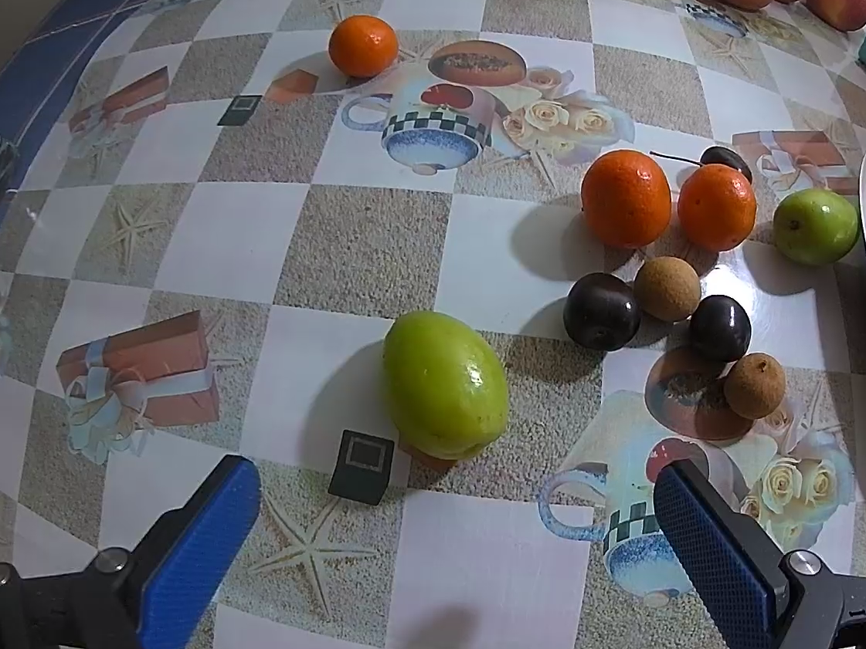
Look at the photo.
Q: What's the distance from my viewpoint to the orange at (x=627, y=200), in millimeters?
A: about 163 millimeters
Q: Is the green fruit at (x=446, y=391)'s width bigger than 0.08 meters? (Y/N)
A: N
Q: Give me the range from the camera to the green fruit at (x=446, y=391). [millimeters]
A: about 137 millimeters
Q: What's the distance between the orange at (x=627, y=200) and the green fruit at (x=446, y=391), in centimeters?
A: about 9.6 centimeters
